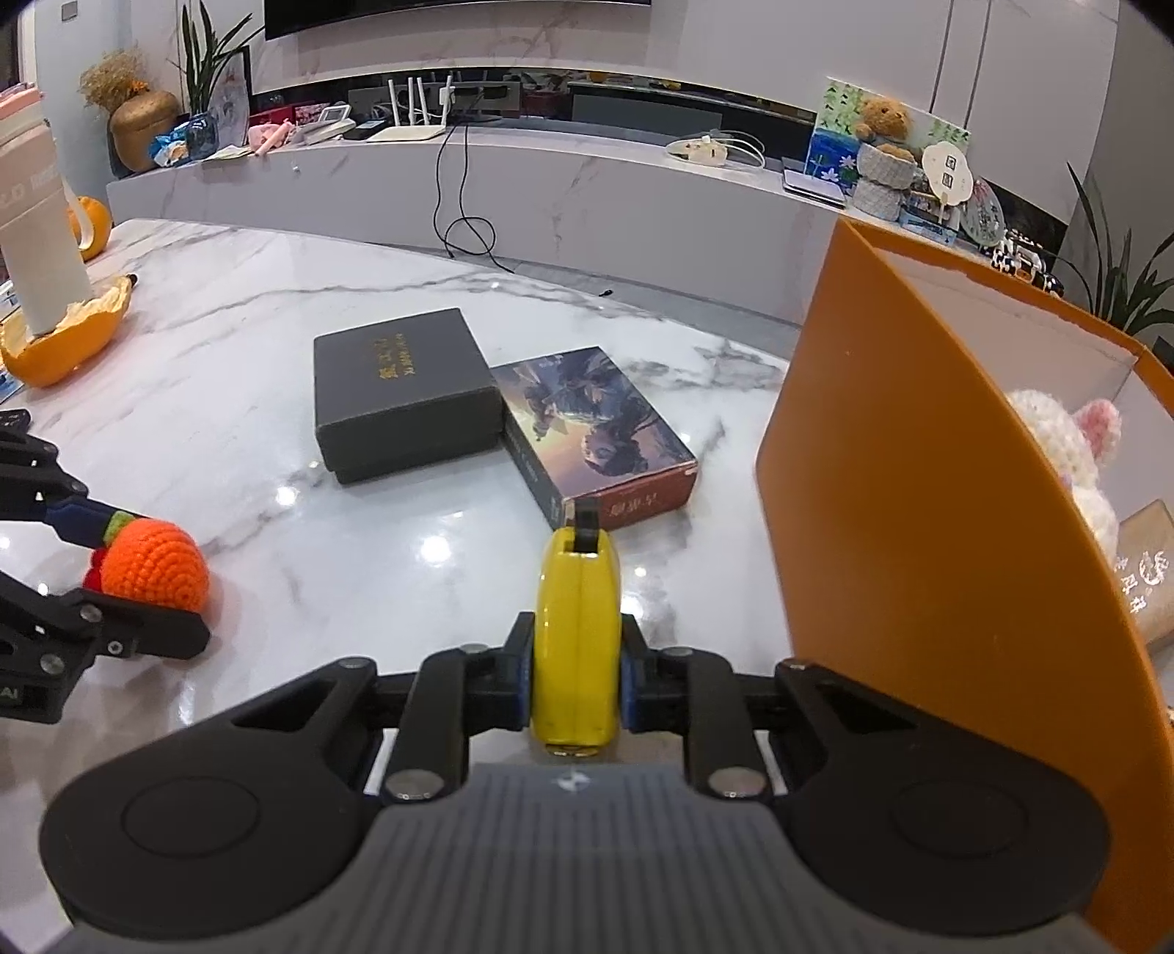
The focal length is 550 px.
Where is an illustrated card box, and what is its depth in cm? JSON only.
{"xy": [580, 428], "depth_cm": 21.0}
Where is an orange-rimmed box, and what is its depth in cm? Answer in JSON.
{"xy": [943, 571], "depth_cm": 9.8}
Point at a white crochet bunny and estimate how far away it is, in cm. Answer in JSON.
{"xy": [1045, 419], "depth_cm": 11.0}
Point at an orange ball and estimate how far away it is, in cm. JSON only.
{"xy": [152, 561], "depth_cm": 13.6}
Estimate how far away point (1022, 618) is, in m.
0.07
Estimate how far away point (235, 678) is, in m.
0.15
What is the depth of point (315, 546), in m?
0.19
